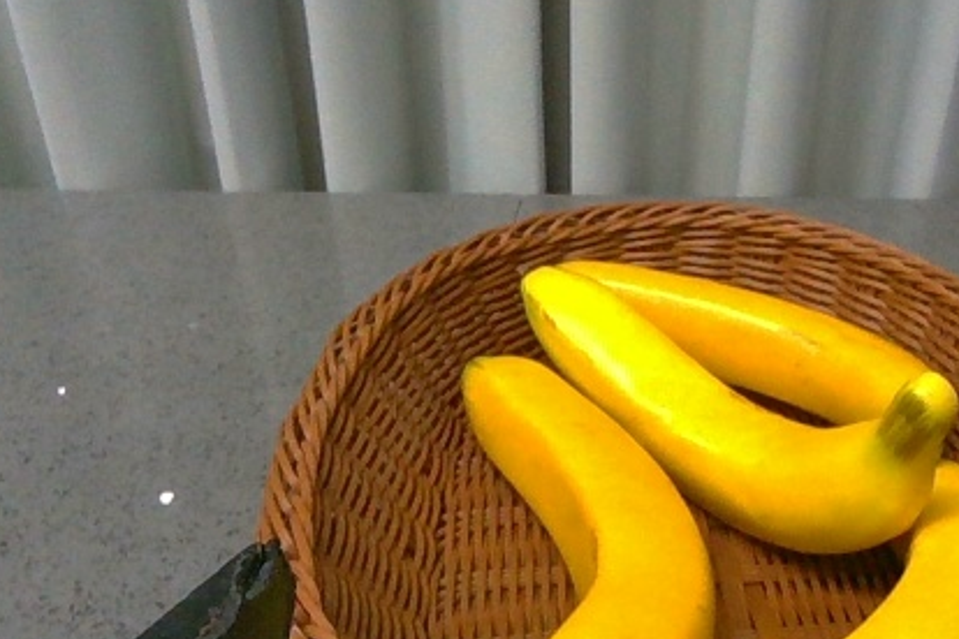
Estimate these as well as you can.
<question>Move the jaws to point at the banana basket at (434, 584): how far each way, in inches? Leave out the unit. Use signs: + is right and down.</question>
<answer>[-2.0, +5.9]</answer>
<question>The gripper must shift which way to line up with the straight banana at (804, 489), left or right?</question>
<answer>right</answer>
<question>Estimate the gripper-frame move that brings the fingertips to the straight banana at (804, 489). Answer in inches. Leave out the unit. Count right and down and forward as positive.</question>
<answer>[+2.6, +4.4, +5.9]</answer>
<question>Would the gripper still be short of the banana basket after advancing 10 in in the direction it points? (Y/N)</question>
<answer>N</answer>
